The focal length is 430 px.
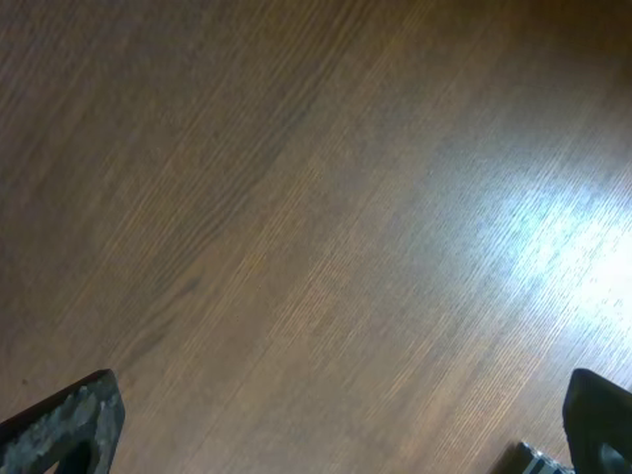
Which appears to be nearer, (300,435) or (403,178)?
(403,178)

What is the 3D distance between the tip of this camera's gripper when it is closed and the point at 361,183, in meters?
0.256

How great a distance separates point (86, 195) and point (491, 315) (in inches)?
13.28

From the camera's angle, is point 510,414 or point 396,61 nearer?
point 396,61

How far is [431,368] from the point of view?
360mm

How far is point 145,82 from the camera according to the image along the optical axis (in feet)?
1.051

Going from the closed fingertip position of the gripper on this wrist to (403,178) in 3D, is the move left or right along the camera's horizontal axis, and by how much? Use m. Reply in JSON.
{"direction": "right", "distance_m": 0.064}

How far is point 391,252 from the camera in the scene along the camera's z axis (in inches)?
13.60

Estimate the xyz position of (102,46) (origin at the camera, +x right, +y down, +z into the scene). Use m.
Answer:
(-0.153, -0.137, 0.316)

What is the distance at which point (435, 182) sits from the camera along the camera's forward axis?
0.340 m

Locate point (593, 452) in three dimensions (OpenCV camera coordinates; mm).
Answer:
(55, 43, 80)

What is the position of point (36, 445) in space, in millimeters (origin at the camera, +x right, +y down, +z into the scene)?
(-45, 34, 72)

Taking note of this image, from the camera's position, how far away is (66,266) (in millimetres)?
335

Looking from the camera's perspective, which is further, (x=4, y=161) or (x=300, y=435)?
(x=300, y=435)

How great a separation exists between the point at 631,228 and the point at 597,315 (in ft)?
0.269

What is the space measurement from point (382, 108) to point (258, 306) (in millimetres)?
184

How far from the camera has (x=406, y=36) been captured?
324 mm

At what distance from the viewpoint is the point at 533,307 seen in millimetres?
358

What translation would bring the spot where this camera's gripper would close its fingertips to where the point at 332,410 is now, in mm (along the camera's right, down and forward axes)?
(8, 112, 266)

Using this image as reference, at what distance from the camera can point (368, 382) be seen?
359 mm

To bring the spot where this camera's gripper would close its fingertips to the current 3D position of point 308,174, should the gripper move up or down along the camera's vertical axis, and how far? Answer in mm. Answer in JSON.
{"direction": "up", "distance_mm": 83}

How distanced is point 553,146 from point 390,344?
0.214 m

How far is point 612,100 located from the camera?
33.7 cm

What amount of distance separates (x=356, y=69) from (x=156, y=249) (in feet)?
0.678

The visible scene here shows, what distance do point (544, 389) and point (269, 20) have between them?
1.264 ft
